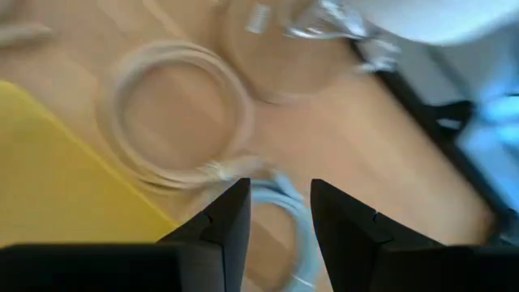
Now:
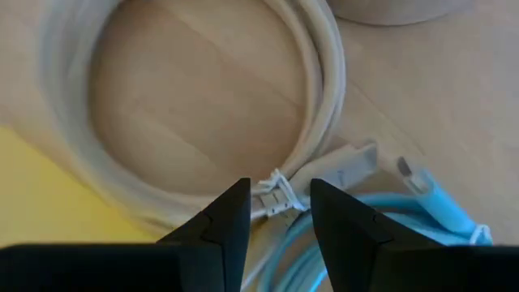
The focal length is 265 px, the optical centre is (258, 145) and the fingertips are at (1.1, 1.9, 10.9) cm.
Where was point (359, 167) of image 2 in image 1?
[252, 164]
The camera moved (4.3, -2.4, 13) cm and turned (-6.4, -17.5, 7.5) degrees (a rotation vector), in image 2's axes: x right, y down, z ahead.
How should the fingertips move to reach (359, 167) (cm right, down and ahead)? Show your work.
Match in image 1: (252, 164)
Lens distortion: small
With the camera's turn undone = (252, 164) rotated by (6.4, 17.5, -7.5) degrees = (335, 130)
Parallax in y = 130 - 167 = -37 px
Pixels from centre = 130 - 145 = -15 px
Depth = (focal length * move down - pixels from centre * move ahead) / parallax = (265 * (-2.4) - (-15) * 13) / (-37) = (-636 - (-195)) / (-37) = -441 / (-37) = 11.9 cm
Right of the camera = (x - centre x) * depth / focal length = (359 - 258) * 11.9 / 265 = 4.5 cm
Down from the camera = (y - centre y) * depth / focal length = (167 - 145) * 11.9 / 265 = 1.0 cm
Offset = (right, down, depth) - fingertips = (4.5, 1.0, 11.9) - (1.1, 1.9, 10.9) = (3.4, -0.9, 1.0) cm
If I closed now, would that point be between the fingertips? maybe
